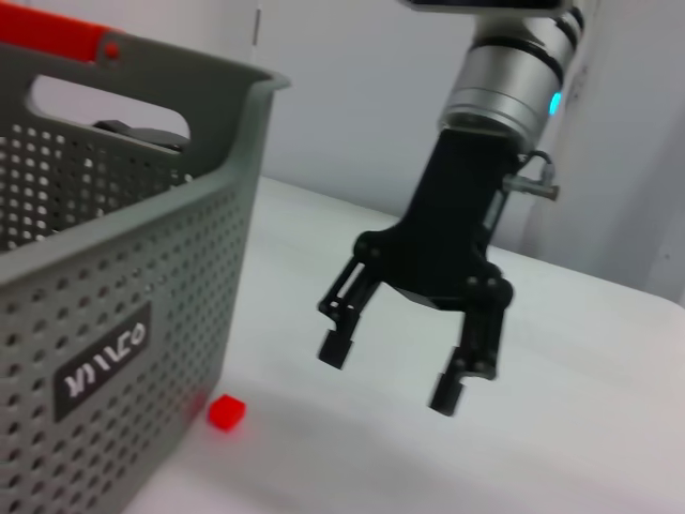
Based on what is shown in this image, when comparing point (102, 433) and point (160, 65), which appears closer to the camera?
point (102, 433)

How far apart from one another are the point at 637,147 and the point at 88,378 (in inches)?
31.07

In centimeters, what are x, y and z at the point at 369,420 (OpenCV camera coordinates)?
(2.1, 10.0, 41.4)

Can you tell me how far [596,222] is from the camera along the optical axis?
859 mm

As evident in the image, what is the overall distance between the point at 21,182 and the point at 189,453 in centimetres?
21.9

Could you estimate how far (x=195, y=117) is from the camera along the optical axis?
39.2 cm

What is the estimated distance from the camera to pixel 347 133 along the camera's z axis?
852 millimetres

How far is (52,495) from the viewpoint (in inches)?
9.16

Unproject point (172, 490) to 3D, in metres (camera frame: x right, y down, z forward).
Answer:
(-0.080, 0.113, 0.325)

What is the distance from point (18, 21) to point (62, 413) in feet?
0.95

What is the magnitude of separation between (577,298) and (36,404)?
0.60 m

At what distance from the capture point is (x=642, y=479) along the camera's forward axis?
418 millimetres

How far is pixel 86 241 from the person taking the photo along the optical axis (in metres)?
0.19

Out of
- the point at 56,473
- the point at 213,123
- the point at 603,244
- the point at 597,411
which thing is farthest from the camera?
the point at 603,244

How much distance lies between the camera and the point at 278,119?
0.87 meters

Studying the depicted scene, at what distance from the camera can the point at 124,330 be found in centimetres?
24.3

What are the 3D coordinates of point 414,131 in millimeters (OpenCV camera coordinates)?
(100, -167, 832)

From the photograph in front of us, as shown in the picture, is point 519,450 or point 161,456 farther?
point 519,450

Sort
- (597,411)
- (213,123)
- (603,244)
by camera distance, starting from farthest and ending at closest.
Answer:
(603,244) > (597,411) > (213,123)

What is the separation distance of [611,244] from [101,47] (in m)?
0.71

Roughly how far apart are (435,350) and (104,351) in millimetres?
332

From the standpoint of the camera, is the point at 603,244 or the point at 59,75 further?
the point at 603,244

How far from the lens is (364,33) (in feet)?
2.65
